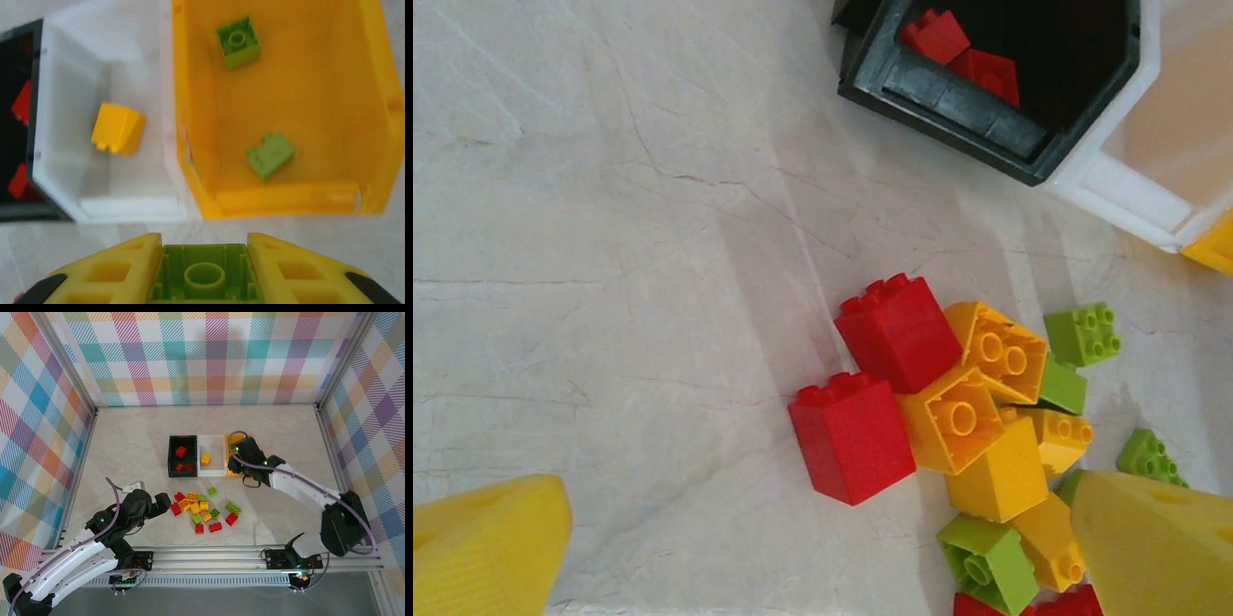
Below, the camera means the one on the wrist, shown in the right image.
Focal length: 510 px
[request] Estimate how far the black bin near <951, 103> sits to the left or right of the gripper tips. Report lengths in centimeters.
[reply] 6.0cm to the right.
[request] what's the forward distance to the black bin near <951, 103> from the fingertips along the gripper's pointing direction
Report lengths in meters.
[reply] 0.173m.
